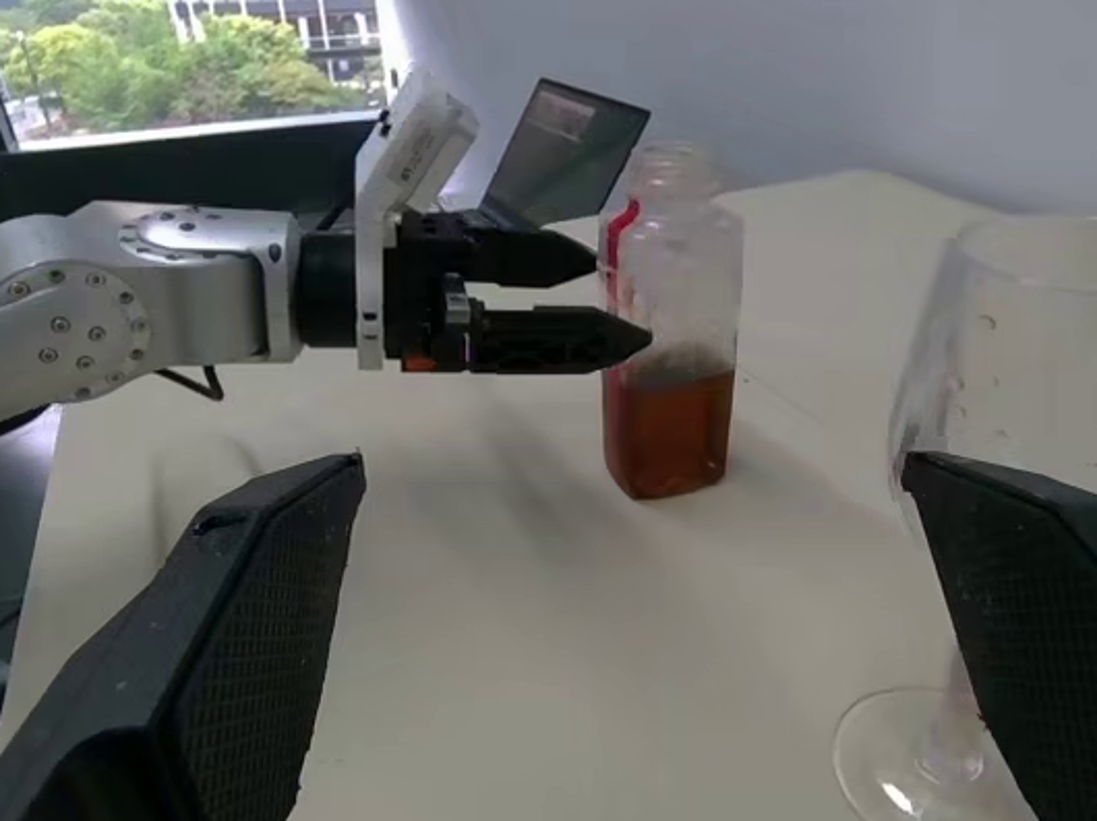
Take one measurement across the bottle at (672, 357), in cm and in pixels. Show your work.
Real span ≈ 15.5 cm
Edge pixels: (672, 143), (672, 495)
Span in the image = 495 − 143 = 352 px
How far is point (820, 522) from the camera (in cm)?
35.7
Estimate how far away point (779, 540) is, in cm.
34.7
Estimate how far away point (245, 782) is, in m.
0.066
